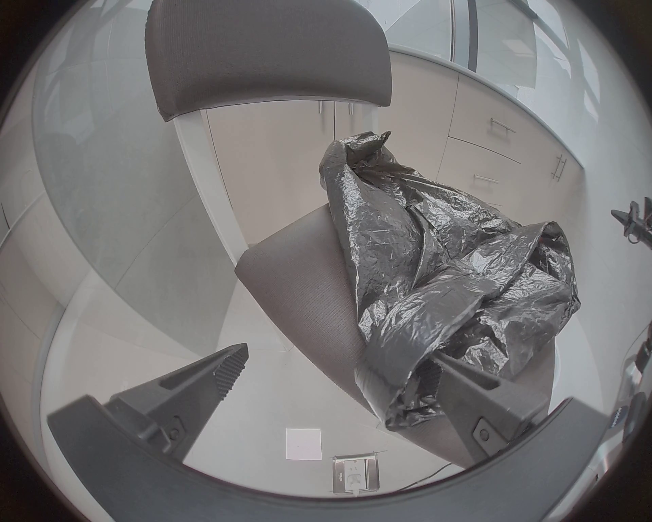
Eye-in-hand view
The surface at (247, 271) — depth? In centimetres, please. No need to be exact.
19 centimetres.

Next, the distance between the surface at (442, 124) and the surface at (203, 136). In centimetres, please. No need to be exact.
64 centimetres.

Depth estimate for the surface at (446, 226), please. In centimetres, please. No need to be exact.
18 centimetres.

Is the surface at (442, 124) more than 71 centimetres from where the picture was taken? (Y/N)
N.

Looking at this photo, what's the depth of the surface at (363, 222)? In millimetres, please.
143 millimetres.

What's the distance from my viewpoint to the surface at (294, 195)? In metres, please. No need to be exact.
0.58 metres.

